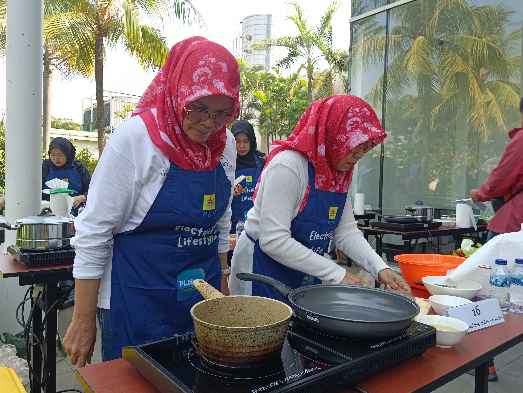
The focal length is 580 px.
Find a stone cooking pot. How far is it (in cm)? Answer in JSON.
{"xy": [239, 328], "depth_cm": 112.3}
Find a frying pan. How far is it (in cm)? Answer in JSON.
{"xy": [345, 307], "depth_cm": 142.6}
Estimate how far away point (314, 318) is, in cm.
126.9
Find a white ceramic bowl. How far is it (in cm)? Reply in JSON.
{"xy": [457, 291], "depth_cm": 170.5}
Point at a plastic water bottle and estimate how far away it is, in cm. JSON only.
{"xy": [501, 284], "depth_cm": 173.8}
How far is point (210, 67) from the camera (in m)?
1.587
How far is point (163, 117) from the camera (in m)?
1.633
